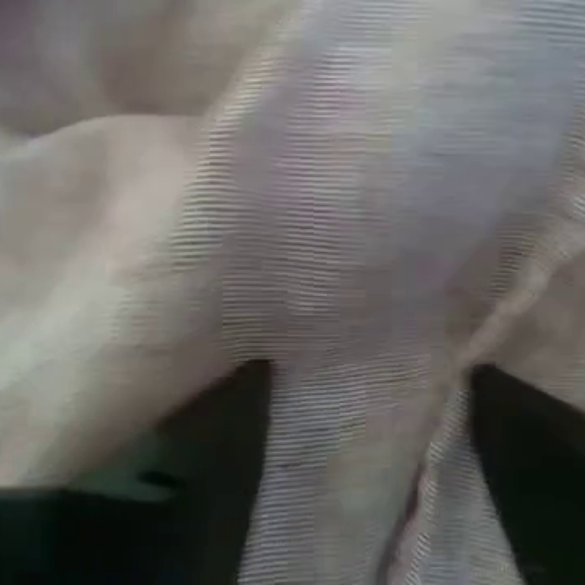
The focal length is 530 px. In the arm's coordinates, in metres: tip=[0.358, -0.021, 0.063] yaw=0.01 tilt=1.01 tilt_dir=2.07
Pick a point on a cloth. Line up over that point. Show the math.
Cloth: at (381, 194)
Going straight down, the gripper lands at: (364, 384)
Gap right in the image ≈ 0.016 m
Gap up in the image ≈ 0.030 m
Image right, in the arm's axes = (cos(yaw), sin(yaw)) = (cos(0.01), sin(0.01)) = (1.000, 0.010)
Image up, in the arm's axes = (-sin(yaw), cos(yaw)) = (-0.010, 1.000)
Move = gap right * image right + gap up * image up = 0.016 * (1.000, 0.010) + 0.030 * (-0.010, 1.000) = (0.016, 0.030) m
Target = tip + move = (0.358, -0.021) + (0.016, 0.030) = (0.374, 0.009) m
Distance to move = sqrt(0.016^2 + 0.030^2) = 0.034 m
Lined up already (within 0.02 m)? 0.034 >= 0.02, so no
